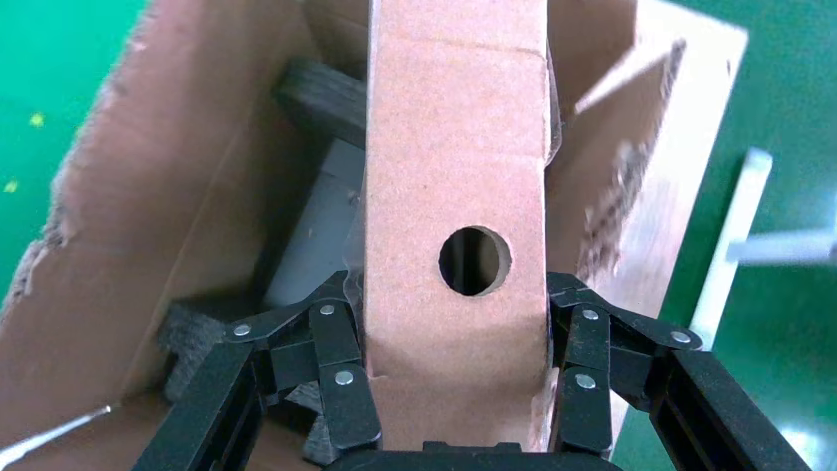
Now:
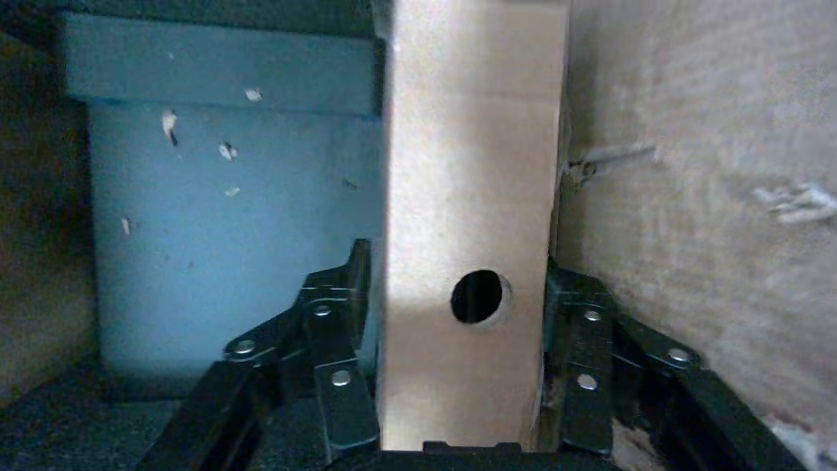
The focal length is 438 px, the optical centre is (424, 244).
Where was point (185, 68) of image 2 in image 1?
hidden
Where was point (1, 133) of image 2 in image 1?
[283, 174]
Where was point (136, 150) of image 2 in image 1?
[331, 200]
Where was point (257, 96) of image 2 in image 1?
hidden
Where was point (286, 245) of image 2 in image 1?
hidden
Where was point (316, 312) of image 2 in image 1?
on the gripper
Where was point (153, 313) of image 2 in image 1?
[300, 279]
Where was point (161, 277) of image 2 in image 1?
[313, 262]
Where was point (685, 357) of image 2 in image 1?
on the gripper
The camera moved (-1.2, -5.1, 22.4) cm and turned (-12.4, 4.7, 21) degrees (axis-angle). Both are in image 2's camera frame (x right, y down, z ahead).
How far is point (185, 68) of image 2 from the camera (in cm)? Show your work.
Match in image 1: hidden, so can't triangulate
Estimated depth ≈ 22.1 cm
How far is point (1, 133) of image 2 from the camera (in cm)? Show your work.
Match in image 1: (283, 174)
Lens distortion: small
With the camera's turn undone = (283, 174) rotated by (12.4, -4.7, -21) degrees = (200, 138)
Parallax in x = 200 − 1 = 199 px
Pixels from centre = 200 − 424 = -224 px
Depth = (focal length × move right − pixels from centre × move ahead) / parallax = (438 × (-1.2) − (-224) × 22.4) / 199 = (-525.6 − (-5017.6)) / 199 = 4492 / 199 = 22.6 cm
